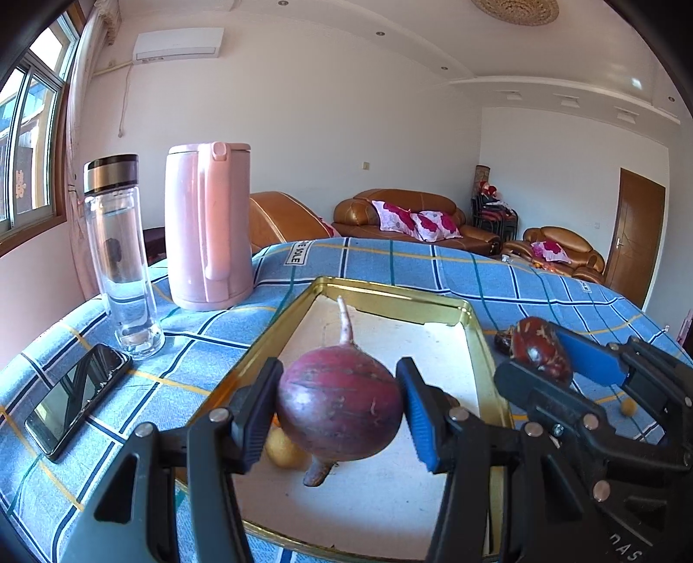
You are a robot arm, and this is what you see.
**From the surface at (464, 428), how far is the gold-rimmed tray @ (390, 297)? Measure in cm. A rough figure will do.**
26

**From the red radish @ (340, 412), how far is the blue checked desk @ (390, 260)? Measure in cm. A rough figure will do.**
37

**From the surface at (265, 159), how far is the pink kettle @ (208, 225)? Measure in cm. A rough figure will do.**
229

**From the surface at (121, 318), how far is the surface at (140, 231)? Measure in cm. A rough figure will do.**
9

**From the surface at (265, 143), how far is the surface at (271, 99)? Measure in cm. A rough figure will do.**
46

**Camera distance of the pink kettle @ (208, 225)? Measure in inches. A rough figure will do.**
10

